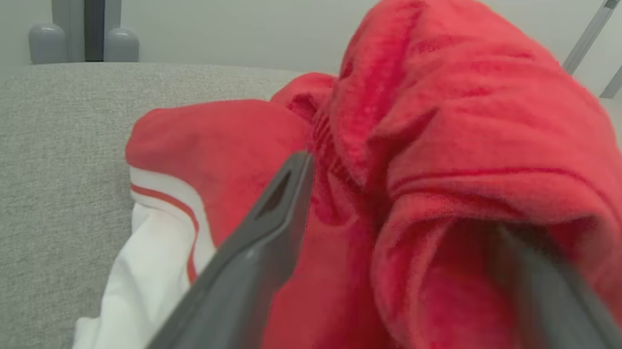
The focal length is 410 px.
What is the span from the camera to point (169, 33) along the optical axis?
0.609 metres

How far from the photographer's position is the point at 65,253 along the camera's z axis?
0.632 ft

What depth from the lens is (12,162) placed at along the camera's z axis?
233 millimetres

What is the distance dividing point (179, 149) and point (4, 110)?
16.3 centimetres

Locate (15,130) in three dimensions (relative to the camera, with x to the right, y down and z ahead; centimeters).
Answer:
(-16.0, -2.5, 25.3)

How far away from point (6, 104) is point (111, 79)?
63 millimetres

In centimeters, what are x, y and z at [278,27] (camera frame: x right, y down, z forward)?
(-5.2, -23.4, 65.6)

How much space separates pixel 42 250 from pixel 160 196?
5.7 centimetres

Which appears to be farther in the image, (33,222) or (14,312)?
(33,222)

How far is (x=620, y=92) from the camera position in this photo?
3.082ft

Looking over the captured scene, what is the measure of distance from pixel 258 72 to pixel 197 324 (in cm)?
33.2

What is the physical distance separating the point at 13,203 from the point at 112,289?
0.084 metres

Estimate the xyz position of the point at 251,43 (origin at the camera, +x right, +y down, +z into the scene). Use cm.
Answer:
(-9.3, -20.7, 66.0)

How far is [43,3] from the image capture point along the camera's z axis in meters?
0.530

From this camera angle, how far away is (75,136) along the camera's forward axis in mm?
253

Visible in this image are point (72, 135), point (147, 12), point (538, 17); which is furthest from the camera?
point (538, 17)

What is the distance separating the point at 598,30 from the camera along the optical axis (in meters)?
0.957

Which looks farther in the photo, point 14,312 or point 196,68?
point 196,68

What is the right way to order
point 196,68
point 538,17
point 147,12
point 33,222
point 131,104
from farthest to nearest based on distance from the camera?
point 538,17 > point 147,12 > point 196,68 > point 131,104 > point 33,222

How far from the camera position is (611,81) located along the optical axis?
0.958m

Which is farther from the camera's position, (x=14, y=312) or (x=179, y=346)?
(x=14, y=312)

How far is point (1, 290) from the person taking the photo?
0.179 metres

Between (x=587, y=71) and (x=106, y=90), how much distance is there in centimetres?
117.9
